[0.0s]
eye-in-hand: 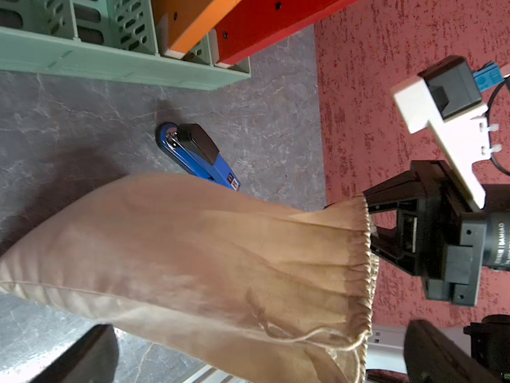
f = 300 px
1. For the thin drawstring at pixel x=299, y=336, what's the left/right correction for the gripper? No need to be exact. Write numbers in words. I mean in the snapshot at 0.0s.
two centimetres to the right
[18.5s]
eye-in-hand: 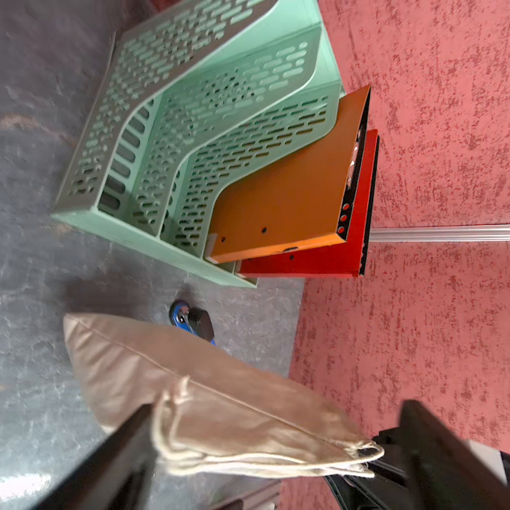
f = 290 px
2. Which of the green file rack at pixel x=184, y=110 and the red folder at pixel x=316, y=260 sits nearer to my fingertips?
the red folder
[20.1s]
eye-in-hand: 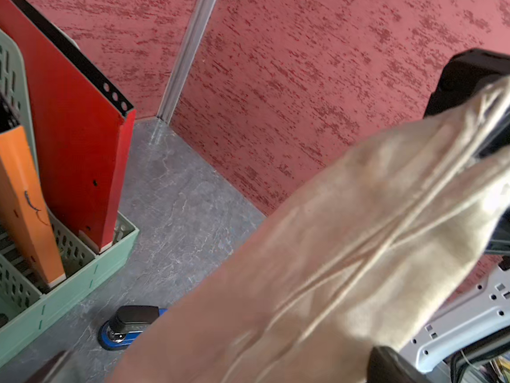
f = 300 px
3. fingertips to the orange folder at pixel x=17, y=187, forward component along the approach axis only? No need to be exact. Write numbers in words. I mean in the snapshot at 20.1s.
fourteen centimetres
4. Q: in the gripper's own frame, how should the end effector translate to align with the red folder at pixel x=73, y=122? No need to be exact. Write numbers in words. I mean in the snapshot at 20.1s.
sixteen centimetres to the left; one centimetre up
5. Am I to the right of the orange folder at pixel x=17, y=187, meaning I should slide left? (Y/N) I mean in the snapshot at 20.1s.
Y
